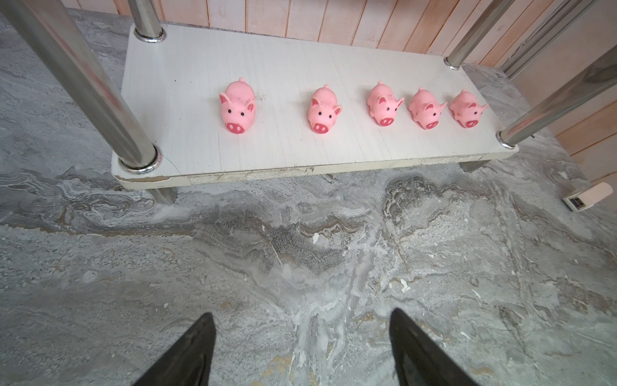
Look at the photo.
Would shifting the pink pig at pixel (x=238, y=95) a little to the right in the picture bring it closer to the neighbour pig at pixel (x=466, y=107) there?

yes

Would the pink pig at pixel (x=238, y=95) lead if the pink pig at pixel (x=238, y=95) and the neighbour pig at pixel (x=466, y=107) got reeled in toward the camera together?

yes

Which way does the neighbour pig at pixel (x=466, y=107) travel if it's shoved outward, away from the photo's middle, left or right?

right

If two balls were rolled at equal speed straight from the camera, one to the neighbour pig at pixel (x=466, y=107) and one to the pink pig at pixel (x=238, y=95), which object would be hit first, the pink pig at pixel (x=238, y=95) or the neighbour pig at pixel (x=466, y=107)?

the pink pig

